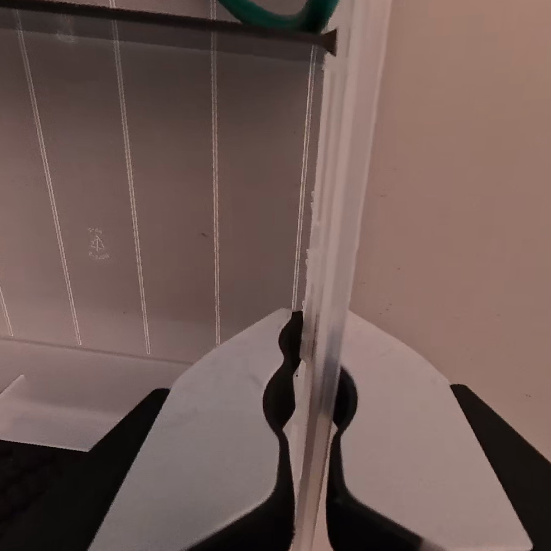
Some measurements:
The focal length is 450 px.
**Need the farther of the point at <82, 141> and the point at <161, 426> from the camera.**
point at <82, 141>

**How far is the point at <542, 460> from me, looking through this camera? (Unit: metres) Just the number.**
0.070

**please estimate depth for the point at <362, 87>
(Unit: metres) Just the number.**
0.081

